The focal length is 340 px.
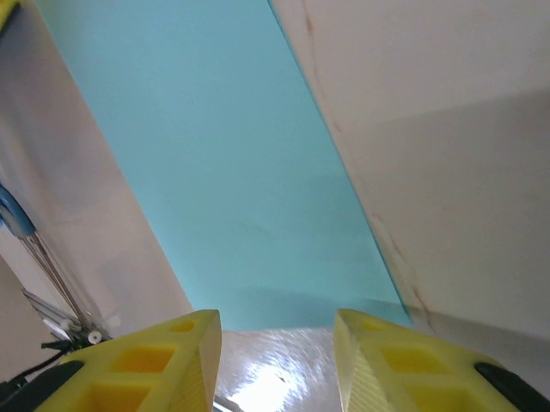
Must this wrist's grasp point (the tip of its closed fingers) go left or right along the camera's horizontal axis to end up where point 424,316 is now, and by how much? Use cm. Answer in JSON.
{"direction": "right", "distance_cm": 4.1}

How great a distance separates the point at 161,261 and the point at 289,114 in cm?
12.3

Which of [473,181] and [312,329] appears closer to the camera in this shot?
[473,181]

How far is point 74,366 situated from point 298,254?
0.07 m

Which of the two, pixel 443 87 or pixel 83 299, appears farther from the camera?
pixel 83 299

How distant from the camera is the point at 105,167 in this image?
0.544 feet

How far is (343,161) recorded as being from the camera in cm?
8.5

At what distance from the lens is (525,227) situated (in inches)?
2.64

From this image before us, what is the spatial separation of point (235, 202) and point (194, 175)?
2.0 centimetres

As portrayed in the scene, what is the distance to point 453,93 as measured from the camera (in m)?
0.06

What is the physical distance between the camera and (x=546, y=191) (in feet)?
0.20

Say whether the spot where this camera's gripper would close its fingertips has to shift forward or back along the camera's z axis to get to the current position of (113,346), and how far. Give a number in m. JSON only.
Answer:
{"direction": "back", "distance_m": 0.024}

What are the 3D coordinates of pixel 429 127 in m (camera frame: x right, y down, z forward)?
(0.032, -0.016, 0.069)

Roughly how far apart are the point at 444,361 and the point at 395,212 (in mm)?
34

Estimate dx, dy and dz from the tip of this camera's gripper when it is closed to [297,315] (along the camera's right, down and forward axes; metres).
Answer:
(0.008, 0.008, 0.034)

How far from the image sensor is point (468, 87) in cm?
6.1

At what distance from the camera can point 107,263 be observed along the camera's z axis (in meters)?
0.24

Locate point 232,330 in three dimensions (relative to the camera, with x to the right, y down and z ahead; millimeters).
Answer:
(-20, 62, 168)

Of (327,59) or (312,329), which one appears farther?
(312,329)

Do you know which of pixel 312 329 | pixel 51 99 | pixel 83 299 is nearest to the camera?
pixel 312 329

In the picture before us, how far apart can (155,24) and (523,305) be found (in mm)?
121

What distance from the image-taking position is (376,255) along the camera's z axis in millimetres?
92

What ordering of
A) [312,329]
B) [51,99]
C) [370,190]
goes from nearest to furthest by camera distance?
[370,190] < [312,329] < [51,99]

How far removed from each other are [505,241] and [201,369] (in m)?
0.07

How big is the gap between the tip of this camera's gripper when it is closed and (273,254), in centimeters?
3.0

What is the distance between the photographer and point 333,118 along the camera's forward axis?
8.1 centimetres

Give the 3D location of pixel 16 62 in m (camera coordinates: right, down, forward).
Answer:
(-0.129, -0.072, 0.168)
